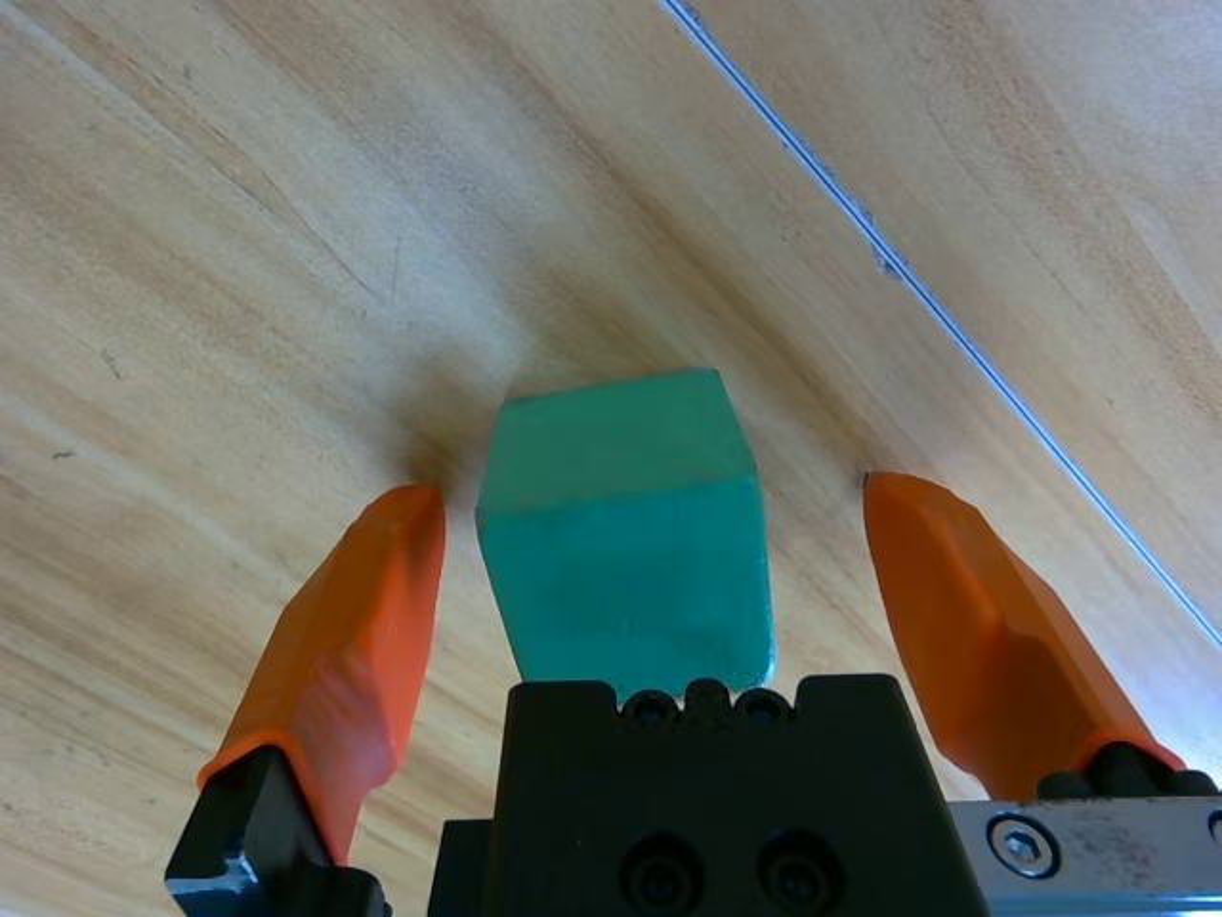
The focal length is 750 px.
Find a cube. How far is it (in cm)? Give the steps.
Location: (627, 533)
Edges: (487, 567), (764, 522)
Apparent size = √((764 - 487)² + (567 - 522)²) = 281 px
Real size ≈ 4.0 cm
Distance from the camera = focal length × real size / apparent size = 750 × 4.0 / 281 = 10.7 cm
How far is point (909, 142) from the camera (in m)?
0.12
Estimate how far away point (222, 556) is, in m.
0.15
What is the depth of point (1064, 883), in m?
0.06
